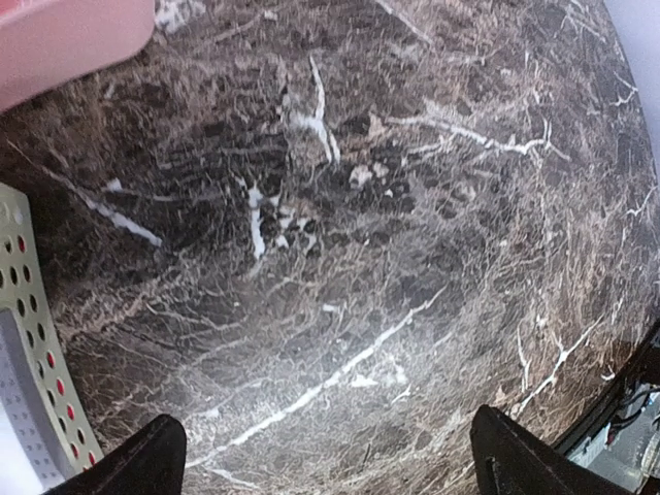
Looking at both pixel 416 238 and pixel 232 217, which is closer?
pixel 232 217

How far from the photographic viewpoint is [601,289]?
0.329 m

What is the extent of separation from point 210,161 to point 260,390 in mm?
134

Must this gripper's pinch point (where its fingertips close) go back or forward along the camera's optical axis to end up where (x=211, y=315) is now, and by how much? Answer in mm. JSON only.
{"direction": "forward", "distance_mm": 93}

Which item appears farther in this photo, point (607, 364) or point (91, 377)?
point (607, 364)

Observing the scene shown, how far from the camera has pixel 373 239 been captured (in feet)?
0.718

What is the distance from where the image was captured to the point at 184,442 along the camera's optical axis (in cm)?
9.2

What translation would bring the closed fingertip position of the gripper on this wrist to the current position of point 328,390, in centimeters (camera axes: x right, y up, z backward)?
(0.2, -3.4, -11.8)

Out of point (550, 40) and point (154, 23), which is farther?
point (550, 40)

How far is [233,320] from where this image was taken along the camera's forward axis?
19.0 cm

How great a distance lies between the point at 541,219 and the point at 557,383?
178 mm

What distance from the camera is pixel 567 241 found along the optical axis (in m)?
0.296

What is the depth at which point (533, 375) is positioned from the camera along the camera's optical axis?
28.2 centimetres

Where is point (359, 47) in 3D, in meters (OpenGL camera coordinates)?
(0.026, 0.137, -0.214)

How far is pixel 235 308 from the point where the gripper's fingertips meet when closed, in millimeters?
112

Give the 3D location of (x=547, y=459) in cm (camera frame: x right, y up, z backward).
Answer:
(5.0, -4.7, -5.8)

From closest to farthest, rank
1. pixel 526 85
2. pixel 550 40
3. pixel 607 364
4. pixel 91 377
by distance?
1. pixel 91 377
2. pixel 526 85
3. pixel 550 40
4. pixel 607 364

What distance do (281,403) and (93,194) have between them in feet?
0.531

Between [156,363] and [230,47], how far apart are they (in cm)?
18.8

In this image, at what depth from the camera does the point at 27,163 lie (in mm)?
146

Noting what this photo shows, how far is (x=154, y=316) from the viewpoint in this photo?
175 millimetres

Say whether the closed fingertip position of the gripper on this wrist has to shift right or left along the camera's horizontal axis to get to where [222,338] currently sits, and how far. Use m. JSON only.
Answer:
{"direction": "left", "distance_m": 0.058}

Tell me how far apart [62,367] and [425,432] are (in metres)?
0.248

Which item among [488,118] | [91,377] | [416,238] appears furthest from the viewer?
[488,118]

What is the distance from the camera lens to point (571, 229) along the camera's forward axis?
299 mm

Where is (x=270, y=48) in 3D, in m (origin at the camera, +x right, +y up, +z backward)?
(-0.031, 0.124, -0.194)

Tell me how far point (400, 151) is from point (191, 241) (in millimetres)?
143
